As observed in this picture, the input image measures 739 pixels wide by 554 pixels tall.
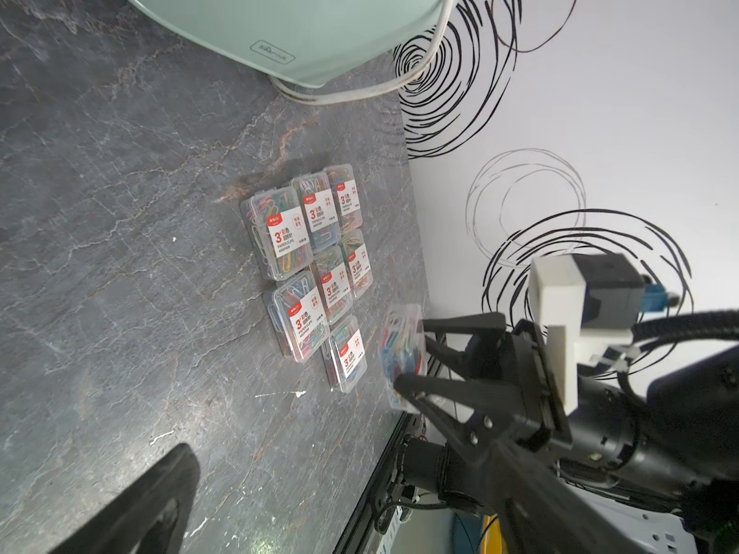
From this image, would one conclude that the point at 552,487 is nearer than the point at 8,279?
Yes

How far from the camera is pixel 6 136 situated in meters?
0.134

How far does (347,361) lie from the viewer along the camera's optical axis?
1.126 feet

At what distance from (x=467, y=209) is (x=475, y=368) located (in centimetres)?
42.4

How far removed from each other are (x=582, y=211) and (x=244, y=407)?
1.957 feet

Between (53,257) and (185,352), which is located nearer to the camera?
(53,257)

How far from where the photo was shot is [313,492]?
0.320 metres

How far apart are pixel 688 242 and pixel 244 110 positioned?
655mm

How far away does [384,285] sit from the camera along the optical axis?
48.2 centimetres

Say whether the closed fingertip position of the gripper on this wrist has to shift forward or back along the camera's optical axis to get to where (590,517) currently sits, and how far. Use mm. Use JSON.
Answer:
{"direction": "back", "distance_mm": 28}

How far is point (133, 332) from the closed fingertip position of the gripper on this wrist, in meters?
0.162

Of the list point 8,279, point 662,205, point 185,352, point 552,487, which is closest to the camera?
point 552,487

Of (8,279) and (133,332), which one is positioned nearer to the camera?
(8,279)

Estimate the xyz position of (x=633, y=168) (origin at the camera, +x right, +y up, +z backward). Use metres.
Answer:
(0.405, 0.157, -0.519)

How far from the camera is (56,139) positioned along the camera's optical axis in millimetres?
150

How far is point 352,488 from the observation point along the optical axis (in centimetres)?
38.3

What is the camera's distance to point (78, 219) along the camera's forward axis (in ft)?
0.514

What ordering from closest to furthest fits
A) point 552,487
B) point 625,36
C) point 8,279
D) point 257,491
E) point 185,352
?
point 552,487, point 8,279, point 185,352, point 257,491, point 625,36

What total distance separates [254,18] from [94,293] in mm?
189

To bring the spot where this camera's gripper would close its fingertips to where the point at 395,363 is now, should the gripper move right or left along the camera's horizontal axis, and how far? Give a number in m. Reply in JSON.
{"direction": "right", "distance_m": 0.026}

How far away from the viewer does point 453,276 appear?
0.689m

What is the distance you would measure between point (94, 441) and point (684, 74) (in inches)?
29.27

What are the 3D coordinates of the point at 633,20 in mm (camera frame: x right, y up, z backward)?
(364, 335, -469)

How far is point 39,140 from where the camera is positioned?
144 mm

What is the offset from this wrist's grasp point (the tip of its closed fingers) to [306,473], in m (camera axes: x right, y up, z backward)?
(-0.057, -0.138, -0.218)

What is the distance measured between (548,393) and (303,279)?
205 mm

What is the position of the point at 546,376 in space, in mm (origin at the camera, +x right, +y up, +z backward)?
(119, -63, -220)
